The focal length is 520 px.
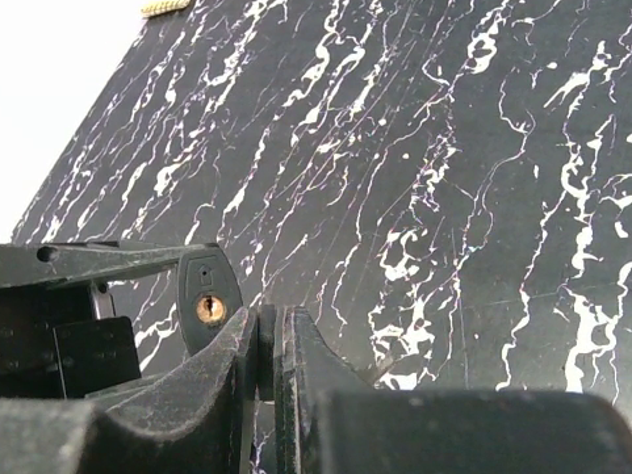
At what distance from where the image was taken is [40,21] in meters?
0.700

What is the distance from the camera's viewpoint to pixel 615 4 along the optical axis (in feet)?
1.303

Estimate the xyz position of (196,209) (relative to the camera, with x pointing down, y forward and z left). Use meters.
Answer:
(-0.028, 0.521, 0.121)

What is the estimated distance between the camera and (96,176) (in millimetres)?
650

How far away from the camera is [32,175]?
0.725m

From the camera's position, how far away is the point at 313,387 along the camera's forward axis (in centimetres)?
8.3

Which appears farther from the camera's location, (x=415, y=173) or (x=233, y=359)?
(x=415, y=173)

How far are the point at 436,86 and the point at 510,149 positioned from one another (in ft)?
0.323

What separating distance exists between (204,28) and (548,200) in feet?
1.741

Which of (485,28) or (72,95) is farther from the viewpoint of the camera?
(72,95)

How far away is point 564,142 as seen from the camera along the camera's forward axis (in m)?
0.362

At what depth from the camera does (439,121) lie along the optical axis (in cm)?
42.4

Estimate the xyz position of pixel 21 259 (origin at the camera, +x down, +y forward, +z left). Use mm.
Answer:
(10, 231, 135)

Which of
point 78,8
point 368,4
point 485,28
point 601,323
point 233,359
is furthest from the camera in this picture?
point 78,8

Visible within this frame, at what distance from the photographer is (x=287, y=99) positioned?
53.5 centimetres

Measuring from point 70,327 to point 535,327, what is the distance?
0.264m

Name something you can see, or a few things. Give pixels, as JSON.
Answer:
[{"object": "key", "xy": [267, 332]}]

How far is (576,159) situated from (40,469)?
0.379m
